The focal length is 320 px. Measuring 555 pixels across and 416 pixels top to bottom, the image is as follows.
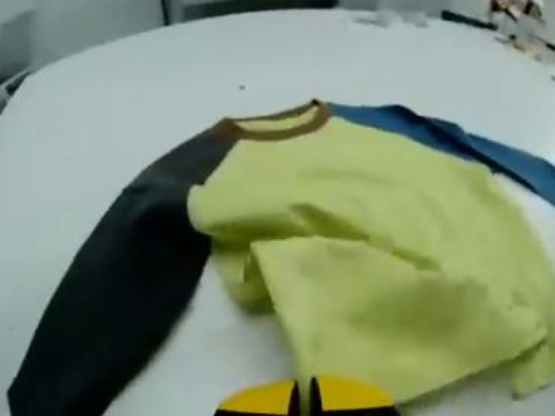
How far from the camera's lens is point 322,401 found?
0.080 meters

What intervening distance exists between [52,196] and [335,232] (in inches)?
11.75

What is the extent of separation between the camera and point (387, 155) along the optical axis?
0.323m

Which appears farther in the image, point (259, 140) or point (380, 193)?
point (259, 140)

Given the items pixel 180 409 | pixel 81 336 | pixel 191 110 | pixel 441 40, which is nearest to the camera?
pixel 180 409

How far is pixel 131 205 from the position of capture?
257 mm

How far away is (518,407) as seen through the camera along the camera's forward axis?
137mm

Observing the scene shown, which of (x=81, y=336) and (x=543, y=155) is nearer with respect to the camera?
(x=81, y=336)

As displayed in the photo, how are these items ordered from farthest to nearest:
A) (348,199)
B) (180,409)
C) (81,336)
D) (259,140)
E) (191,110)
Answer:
(191,110) > (259,140) > (348,199) > (81,336) > (180,409)

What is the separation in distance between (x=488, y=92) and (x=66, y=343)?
0.756 m

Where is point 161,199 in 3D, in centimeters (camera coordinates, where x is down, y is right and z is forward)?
(-0.8, -9.5, 24.7)

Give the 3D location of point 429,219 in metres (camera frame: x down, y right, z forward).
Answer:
(0.008, 0.135, 0.259)

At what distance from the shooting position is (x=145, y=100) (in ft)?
1.403

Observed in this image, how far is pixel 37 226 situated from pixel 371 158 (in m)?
0.355

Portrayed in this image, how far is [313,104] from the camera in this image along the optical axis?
393mm

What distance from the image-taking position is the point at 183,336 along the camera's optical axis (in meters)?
0.189

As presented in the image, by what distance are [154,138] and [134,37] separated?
62.7cm

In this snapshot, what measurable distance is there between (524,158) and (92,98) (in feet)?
2.230

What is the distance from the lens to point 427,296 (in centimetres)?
13.8

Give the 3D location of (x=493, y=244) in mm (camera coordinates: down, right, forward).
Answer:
(30, 195, 238)

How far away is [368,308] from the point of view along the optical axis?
0.451 feet

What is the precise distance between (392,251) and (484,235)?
103 mm

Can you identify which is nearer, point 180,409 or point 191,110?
point 180,409
